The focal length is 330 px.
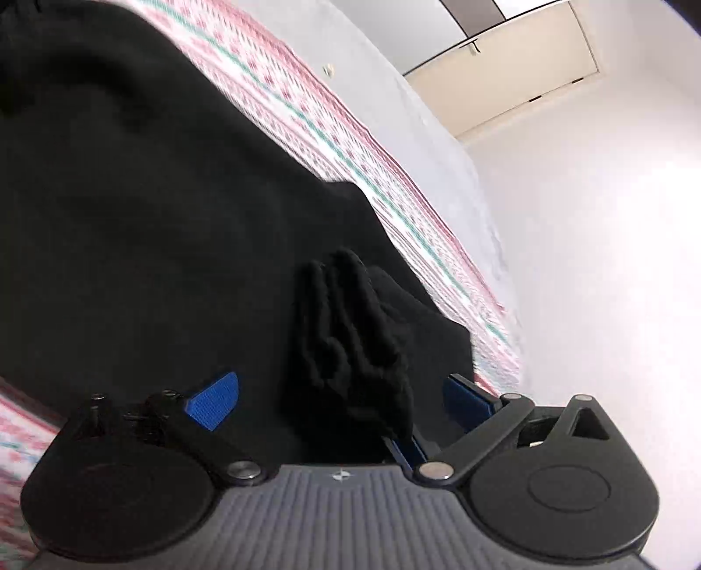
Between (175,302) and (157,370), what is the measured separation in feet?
0.113

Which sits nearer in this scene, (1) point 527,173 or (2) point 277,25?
(2) point 277,25

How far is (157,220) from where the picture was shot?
142mm

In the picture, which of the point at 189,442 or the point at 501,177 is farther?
the point at 501,177

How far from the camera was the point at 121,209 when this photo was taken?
126 millimetres

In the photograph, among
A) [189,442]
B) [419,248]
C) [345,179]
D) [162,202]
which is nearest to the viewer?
[189,442]

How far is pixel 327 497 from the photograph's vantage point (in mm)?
52

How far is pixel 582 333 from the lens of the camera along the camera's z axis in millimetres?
1183

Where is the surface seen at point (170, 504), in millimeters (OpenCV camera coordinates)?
(-31, 38, 43)

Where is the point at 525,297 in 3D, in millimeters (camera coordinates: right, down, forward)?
(926, 16, 1474)

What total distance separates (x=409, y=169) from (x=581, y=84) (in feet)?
8.732

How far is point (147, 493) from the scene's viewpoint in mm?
44

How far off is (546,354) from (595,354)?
0.809 ft

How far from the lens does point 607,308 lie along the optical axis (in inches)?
44.84

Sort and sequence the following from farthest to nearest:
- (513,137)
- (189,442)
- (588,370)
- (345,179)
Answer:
(513,137) → (588,370) → (345,179) → (189,442)

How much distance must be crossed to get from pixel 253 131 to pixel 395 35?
1.822 m

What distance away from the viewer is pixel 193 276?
15.4 centimetres

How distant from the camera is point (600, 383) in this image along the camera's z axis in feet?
3.377

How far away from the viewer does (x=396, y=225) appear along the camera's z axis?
1.276ft

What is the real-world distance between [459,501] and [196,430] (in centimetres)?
6.2

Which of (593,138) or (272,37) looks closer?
(272,37)

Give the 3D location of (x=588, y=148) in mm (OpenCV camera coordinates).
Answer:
(1613, -958, 1531)

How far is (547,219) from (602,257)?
0.419 m
